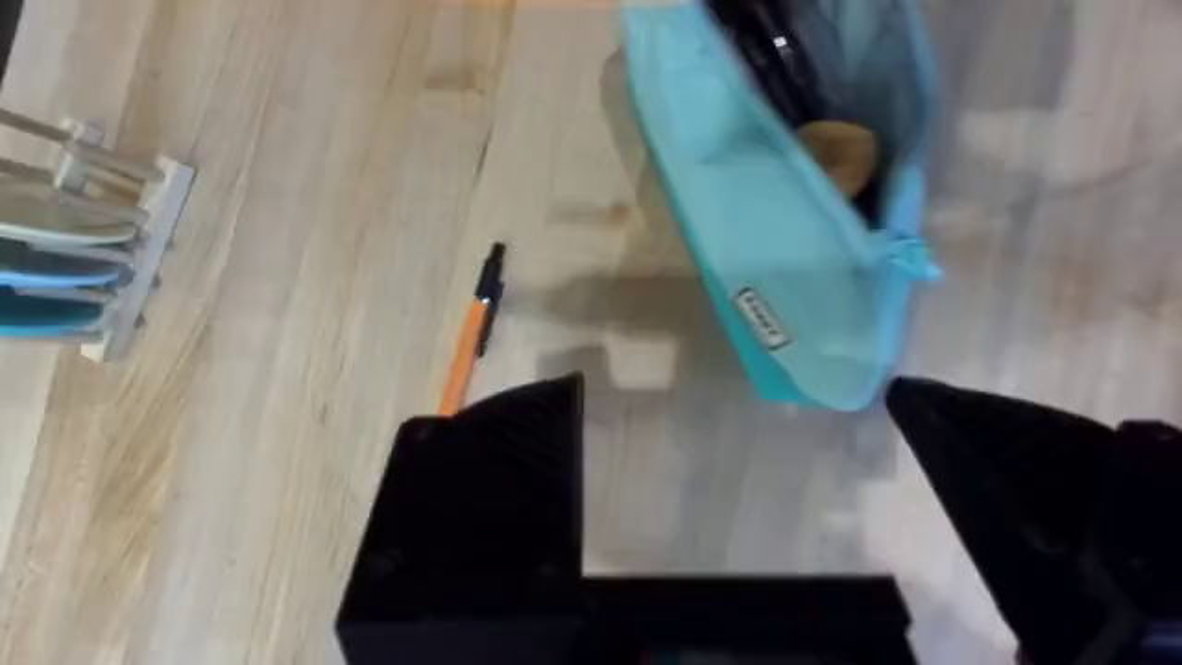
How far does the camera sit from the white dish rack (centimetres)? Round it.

39 centimetres, roughly.

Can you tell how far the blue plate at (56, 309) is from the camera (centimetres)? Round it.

I'd estimate 34 centimetres.

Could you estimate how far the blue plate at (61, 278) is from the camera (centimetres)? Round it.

Somewhere near 33 centimetres.

